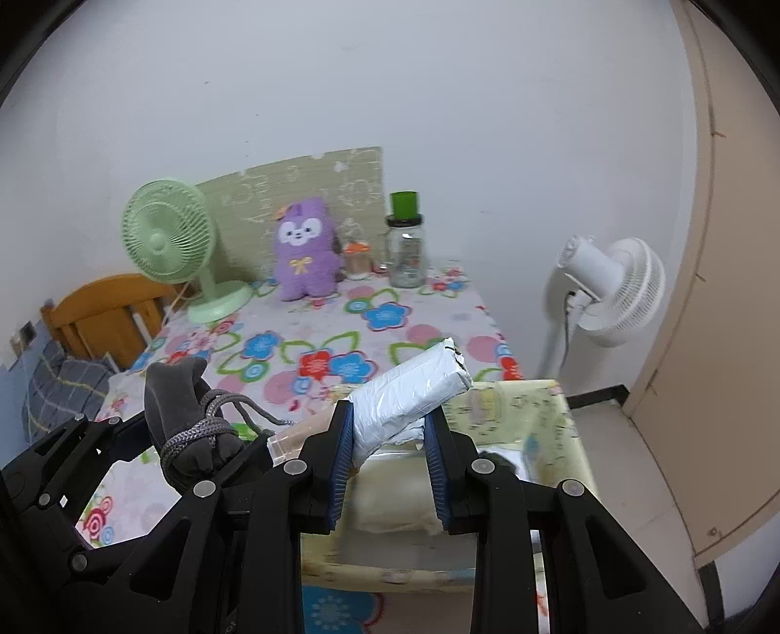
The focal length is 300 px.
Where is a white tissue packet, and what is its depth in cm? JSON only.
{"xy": [410, 390], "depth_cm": 10.7}
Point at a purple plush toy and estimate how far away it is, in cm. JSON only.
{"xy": [307, 267], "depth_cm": 57.2}
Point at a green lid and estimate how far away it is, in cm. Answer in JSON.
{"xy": [404, 201], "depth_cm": 50.8}
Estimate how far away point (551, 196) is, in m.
0.62
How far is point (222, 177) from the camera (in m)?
0.56
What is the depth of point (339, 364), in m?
0.43
